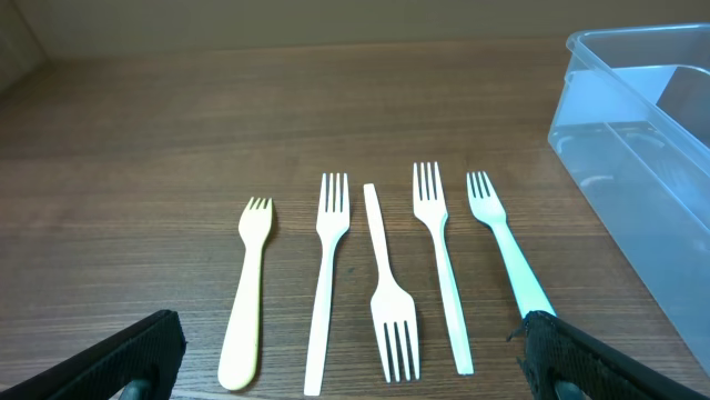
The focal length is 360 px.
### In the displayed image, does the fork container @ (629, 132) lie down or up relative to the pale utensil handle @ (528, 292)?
Up

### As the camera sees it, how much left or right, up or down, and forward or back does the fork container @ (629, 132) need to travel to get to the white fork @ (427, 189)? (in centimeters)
Left by 12.1 cm / down by 3.6 cm / forward by 8.0 cm

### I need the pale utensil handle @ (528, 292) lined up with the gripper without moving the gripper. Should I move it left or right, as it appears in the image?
Left

